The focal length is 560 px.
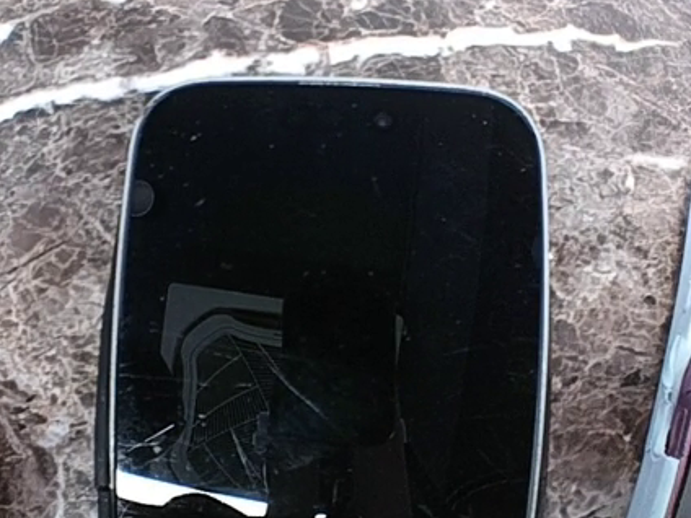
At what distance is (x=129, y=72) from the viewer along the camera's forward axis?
0.372 ft

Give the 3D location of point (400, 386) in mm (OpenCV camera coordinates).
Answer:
(9, 20, 85)

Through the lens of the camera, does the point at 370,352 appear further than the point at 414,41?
No

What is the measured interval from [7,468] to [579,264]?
12.5cm

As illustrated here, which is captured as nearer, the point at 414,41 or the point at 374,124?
the point at 374,124

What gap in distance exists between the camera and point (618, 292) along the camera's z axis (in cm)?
10.8

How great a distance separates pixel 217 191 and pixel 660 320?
0.307ft

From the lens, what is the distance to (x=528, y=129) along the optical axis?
0.092m

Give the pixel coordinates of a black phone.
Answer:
(326,360)

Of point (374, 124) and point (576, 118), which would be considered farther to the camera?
point (576, 118)

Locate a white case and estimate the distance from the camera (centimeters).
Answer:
[649, 509], 8.9 centimeters

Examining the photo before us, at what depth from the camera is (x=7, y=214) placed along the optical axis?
105 mm

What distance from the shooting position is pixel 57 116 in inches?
4.35

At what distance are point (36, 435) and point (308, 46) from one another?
10.0cm

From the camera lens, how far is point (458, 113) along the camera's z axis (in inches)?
3.60

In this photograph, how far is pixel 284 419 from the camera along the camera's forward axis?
3.26 inches

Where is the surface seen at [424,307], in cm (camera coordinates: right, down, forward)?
(1.2, 0.7, 8.7)

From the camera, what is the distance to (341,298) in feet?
0.283

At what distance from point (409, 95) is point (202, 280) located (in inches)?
1.80
